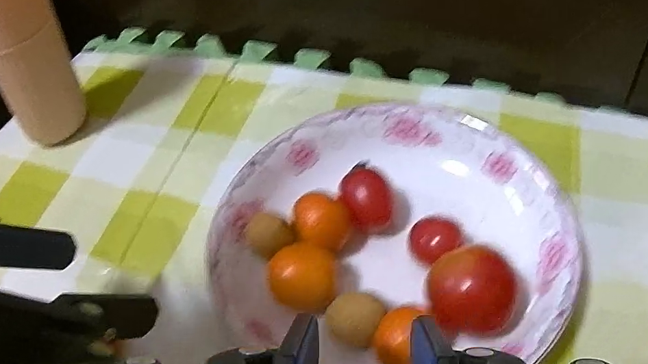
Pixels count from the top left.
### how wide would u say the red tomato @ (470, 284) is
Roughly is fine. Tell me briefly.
The true width of the red tomato @ (470, 284) is 0.04 m.

